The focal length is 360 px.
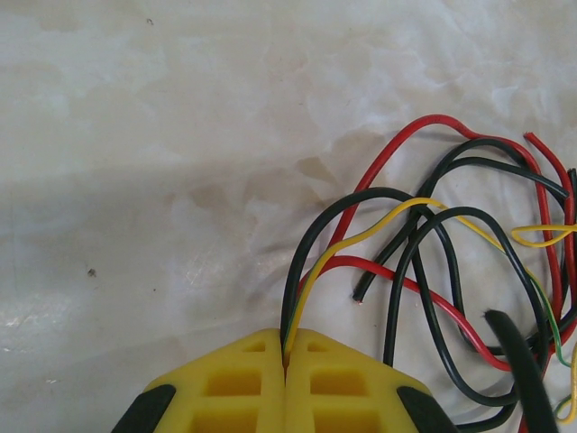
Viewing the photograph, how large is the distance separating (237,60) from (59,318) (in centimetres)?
8.9

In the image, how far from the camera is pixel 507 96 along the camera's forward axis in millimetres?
167

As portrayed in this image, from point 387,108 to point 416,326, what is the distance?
8.1cm

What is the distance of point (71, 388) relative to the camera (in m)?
0.08

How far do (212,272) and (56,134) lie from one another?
5.4 centimetres

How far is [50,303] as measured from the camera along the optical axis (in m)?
0.08

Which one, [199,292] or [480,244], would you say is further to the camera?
[480,244]

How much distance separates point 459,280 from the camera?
0.13 metres

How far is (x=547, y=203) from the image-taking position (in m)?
0.16

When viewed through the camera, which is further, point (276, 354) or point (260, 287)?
point (260, 287)

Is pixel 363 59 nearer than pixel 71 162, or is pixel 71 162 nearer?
pixel 71 162

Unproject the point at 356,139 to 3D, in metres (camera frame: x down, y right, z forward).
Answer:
(-0.029, 0.027, 0.127)

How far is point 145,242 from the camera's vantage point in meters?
0.09

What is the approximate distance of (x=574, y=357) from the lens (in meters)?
0.15

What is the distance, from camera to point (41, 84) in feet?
0.29

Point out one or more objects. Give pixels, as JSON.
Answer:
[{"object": "yellow-green cable", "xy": [361, 237]}, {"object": "black cable", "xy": [311, 243]}]

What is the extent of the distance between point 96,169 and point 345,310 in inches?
3.33

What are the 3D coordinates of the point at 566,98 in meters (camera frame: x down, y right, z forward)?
(-0.064, 0.151, 0.187)
